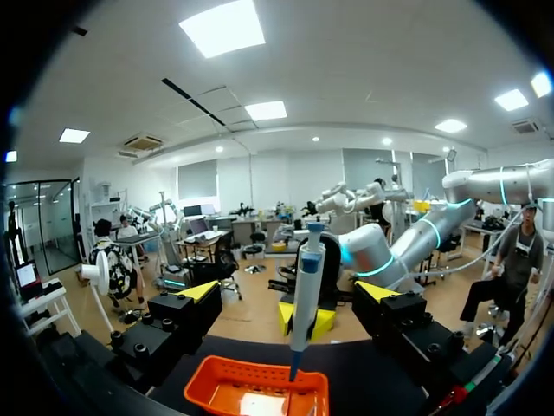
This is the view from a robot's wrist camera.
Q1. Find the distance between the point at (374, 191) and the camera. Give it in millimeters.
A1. Roughly 1355 millimeters.

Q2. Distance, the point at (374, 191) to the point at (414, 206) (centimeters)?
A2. Roughly 357.6 centimeters.

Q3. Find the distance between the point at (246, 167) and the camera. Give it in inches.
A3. Roughly 196.2 inches.

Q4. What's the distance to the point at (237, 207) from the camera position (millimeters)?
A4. Roughly 5101 millimeters.

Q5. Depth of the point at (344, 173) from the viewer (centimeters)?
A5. Roughly 478.9 centimeters.

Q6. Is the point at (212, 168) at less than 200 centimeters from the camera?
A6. Nope.

